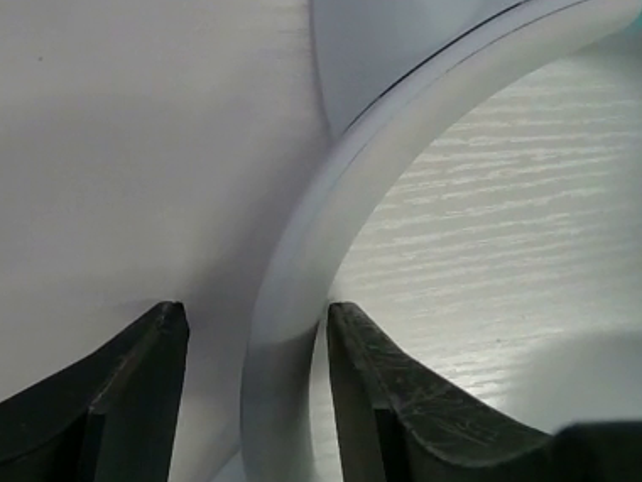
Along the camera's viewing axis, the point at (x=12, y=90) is 13.3 cm out.
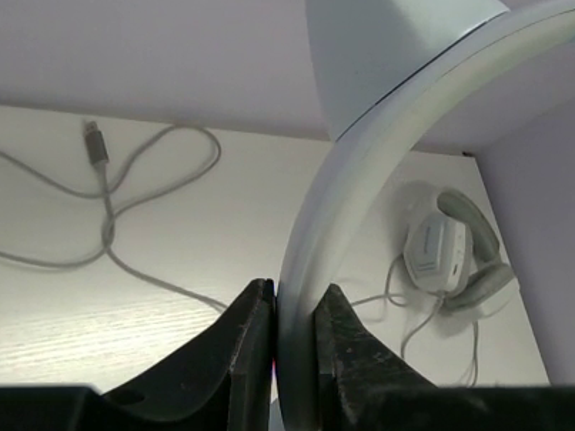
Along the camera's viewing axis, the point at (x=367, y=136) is 11.7 cm out.
